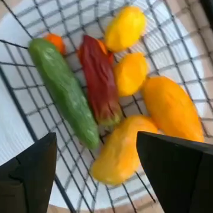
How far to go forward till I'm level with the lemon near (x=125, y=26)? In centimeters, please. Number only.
18.4
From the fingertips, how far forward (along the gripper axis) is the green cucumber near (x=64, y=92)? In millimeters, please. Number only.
145
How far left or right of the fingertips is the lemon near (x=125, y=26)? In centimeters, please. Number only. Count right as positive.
5.2
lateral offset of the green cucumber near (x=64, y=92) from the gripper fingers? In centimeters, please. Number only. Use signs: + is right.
-3.0
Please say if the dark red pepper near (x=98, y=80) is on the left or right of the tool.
right
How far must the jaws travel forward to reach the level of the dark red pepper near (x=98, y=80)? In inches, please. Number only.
6.0
